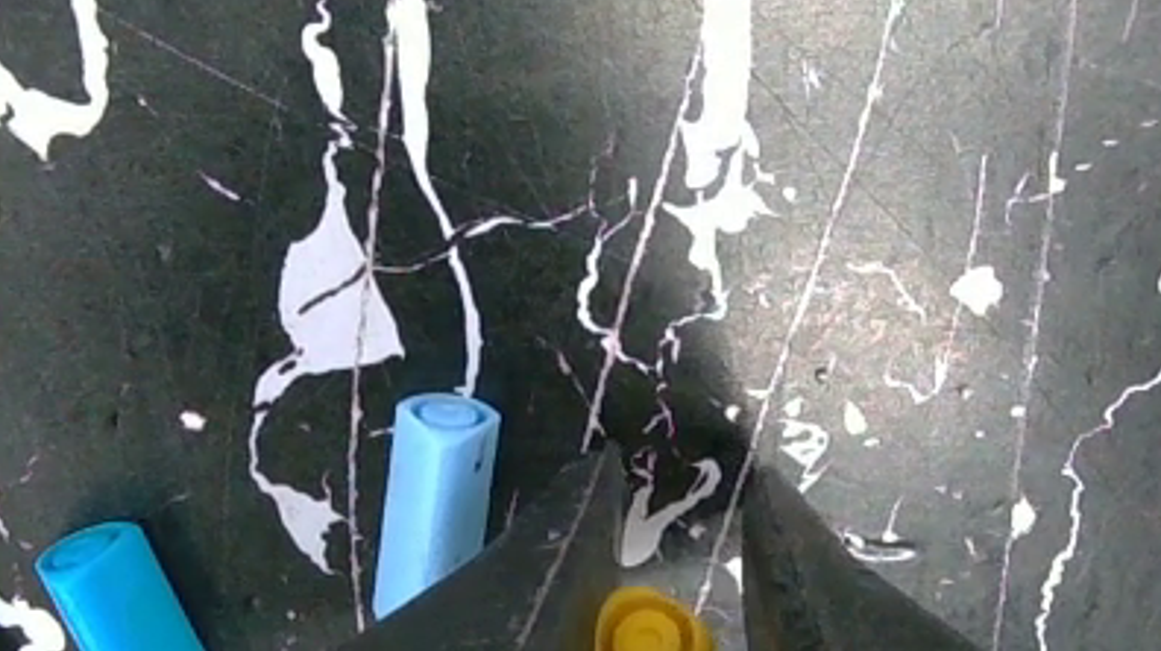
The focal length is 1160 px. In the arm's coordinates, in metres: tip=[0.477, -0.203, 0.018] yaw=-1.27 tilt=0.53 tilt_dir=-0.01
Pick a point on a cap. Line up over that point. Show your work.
Cap: pixel (649, 643)
Going straight down, the gripper lands at: (675, 474)
Error right in the image ≈ -0.008 m
Error up in the image ≈ -0.004 m
Image right, in the arm's axes = (cos(yaw), sin(yaw)) = (cos(-1.27), sin(-1.27)) = (0.296, -0.955)
Image up, in the arm's axes = (-sin(yaw), cos(yaw)) = (0.955, 0.296)
Move = error right × image right + error up × image up = -0.008 × (0.296, -0.955) + (-0.004) × (0.955, 0.296) = (-0.006, 0.006) m
New position = tip + move = (0.477, -0.203) + (-0.006, 0.006) = (0.471, -0.197) m
Distance to move = √((-0.006)² + 0.006²) = 0.008 m
Already lined up (within 0.02 m)? 0.008 < 0.02, so yes
